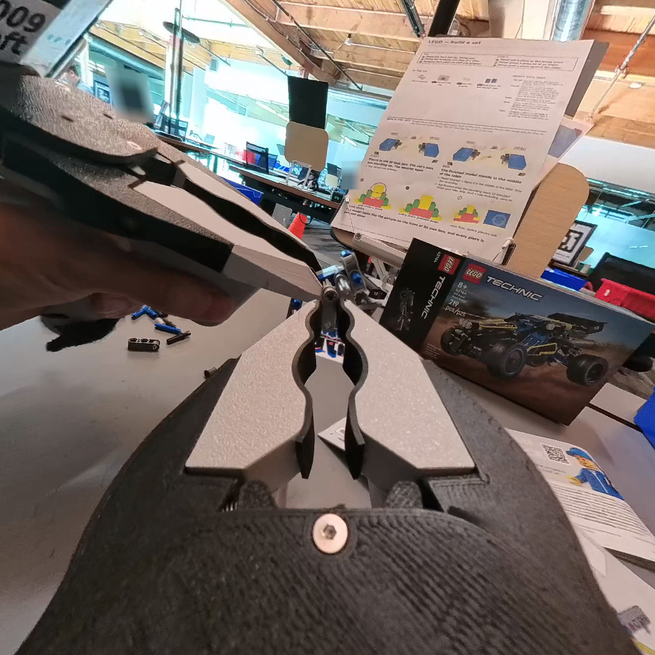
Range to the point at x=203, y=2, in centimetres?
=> About 475.5 centimetres
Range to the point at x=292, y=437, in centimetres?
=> About 7.0 centimetres
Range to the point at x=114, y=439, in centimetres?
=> About 17.8 centimetres
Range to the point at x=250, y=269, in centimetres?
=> About 13.5 centimetres
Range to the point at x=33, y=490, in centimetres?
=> About 14.4 centimetres
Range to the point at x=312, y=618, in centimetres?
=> About 4.1 centimetres
